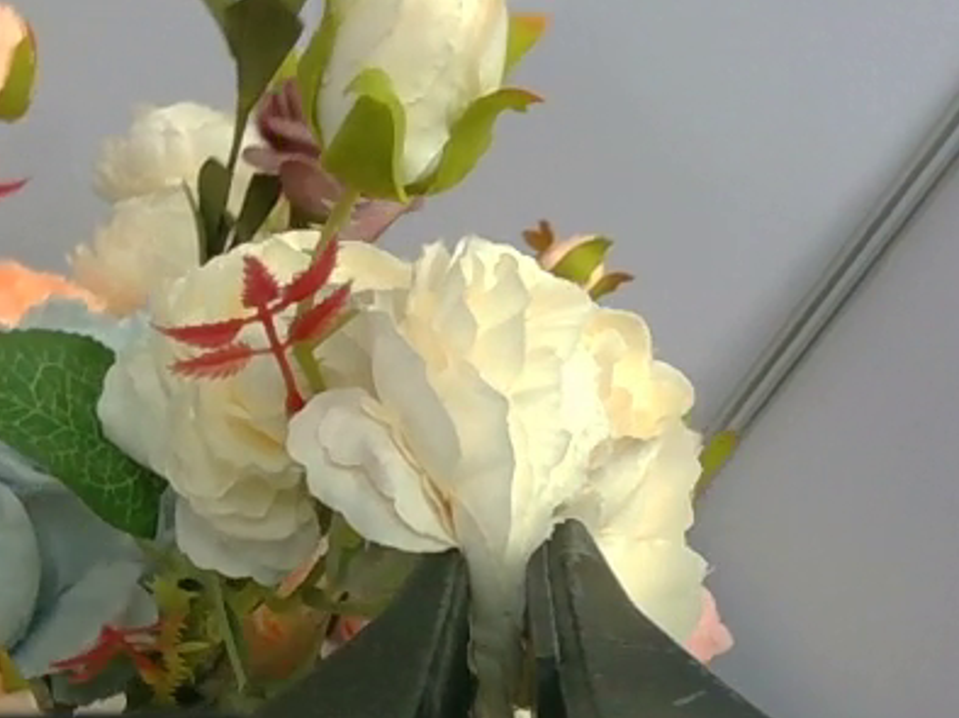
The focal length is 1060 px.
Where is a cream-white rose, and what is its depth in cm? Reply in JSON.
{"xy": [422, 15], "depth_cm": 17.4}
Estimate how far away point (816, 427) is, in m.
1.064
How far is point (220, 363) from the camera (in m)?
0.151
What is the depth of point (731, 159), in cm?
88.7
